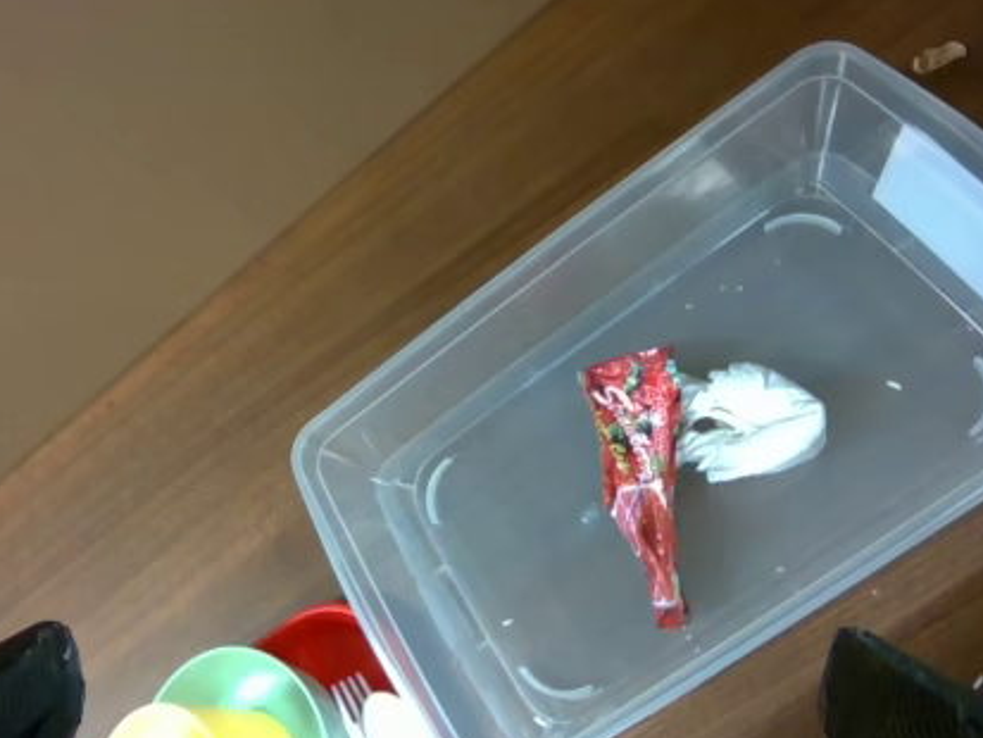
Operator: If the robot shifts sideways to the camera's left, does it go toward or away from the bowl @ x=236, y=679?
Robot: toward
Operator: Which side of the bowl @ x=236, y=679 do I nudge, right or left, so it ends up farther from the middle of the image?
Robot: right
